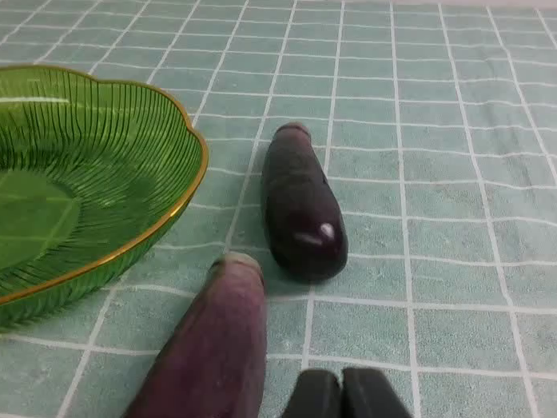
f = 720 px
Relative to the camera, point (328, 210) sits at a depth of 0.353 meters.
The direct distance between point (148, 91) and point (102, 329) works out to 0.185 meters.
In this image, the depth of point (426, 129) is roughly 0.505 meters.
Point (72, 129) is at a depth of 0.481 meters.
